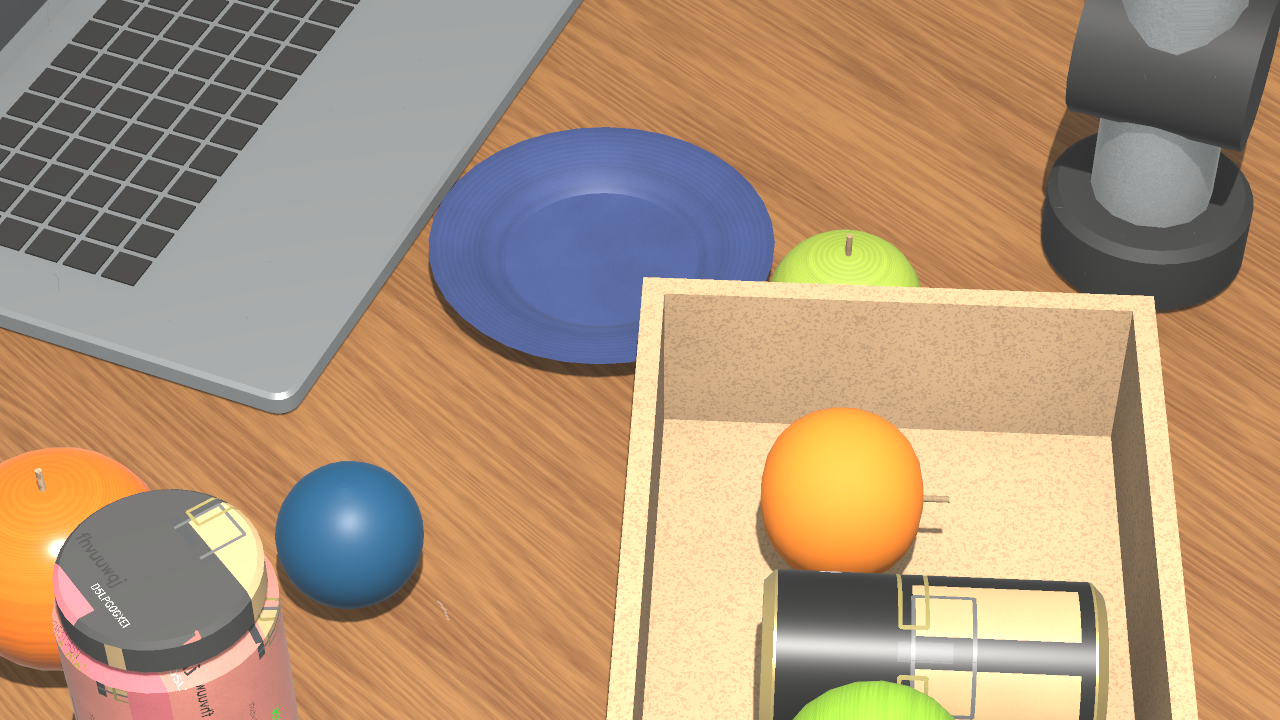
How wide must the gripper open to fit around the ball? I need it in m.
Approximately 0.056 meters
I'm wondering how far the ball seen at <349, 535> is from the plate seen at <590, 237>. I need it in m.
Approximately 0.232 meters
Let me know the depth of the can. I need it in m.
Approximately 0.958 meters
Estimate how far from the lens the jar is. I need it in m.
Approximately 0.863 meters
